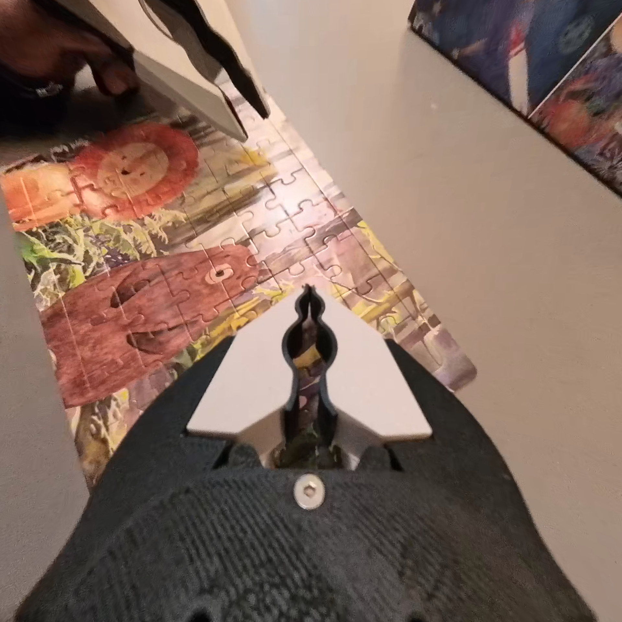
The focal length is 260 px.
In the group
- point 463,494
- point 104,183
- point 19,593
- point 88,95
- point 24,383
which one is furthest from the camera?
point 88,95

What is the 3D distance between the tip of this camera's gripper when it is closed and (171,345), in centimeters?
9.2

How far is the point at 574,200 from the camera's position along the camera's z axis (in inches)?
7.45

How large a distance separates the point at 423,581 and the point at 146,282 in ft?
0.629

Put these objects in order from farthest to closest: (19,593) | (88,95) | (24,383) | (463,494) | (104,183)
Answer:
(88,95) → (104,183) → (24,383) → (19,593) → (463,494)

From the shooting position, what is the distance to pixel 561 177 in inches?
7.70

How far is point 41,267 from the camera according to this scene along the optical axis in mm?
175

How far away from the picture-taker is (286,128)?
0.212m

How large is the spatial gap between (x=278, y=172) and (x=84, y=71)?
20.9 centimetres

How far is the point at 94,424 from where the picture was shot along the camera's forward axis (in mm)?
146

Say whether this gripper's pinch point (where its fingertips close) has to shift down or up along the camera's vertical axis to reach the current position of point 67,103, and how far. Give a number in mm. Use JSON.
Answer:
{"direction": "up", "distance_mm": 160}

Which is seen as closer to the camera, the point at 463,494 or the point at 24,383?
the point at 463,494

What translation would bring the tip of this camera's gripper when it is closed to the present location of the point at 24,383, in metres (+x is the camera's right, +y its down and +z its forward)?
(-0.168, 0.057, 0.000)

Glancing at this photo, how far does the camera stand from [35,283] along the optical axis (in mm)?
172

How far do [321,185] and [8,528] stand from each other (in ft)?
0.875

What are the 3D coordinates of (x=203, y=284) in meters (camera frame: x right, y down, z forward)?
(-0.070, -0.017, 0.171)

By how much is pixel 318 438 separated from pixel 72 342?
16.0 centimetres

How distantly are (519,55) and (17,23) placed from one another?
1.112 feet

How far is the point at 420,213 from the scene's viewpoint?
7.38 inches

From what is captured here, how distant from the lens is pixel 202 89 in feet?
0.494

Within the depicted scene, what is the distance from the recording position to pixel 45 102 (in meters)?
0.218

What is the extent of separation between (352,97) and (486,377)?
24.1 cm

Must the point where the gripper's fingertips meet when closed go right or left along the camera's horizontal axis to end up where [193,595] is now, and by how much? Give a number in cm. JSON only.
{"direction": "left", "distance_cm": 1.7}

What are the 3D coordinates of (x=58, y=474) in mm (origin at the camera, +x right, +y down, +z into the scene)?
(-134, 87, 139)

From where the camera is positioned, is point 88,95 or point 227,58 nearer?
point 227,58

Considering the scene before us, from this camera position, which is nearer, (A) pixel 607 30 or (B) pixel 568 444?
(B) pixel 568 444

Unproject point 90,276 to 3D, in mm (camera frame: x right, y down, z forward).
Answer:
(-146, -23, 173)
